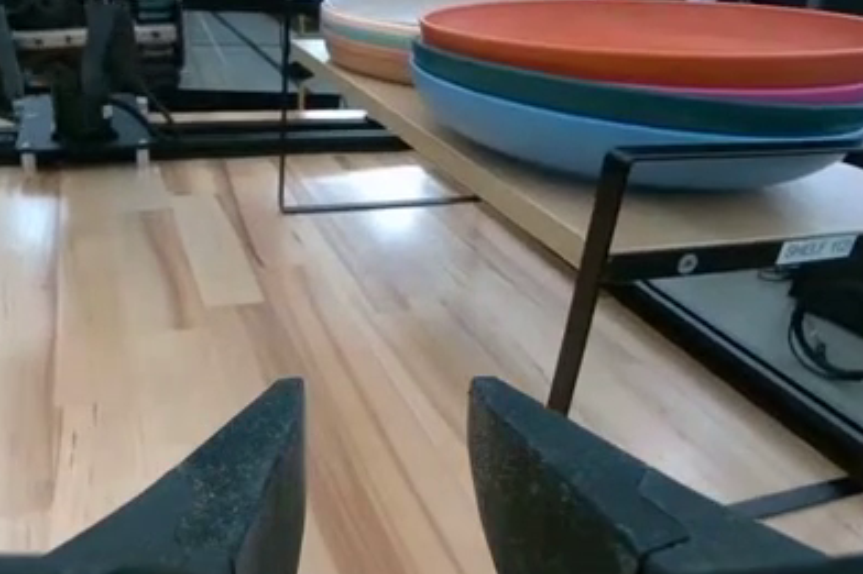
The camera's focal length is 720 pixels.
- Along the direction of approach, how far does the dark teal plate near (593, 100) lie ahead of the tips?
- 16.3 cm
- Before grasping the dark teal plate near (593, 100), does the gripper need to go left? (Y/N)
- N
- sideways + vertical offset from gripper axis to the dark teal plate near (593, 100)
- 8.2 cm to the right; 2.8 cm up
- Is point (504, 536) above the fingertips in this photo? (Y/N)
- N
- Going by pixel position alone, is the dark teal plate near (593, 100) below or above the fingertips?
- above
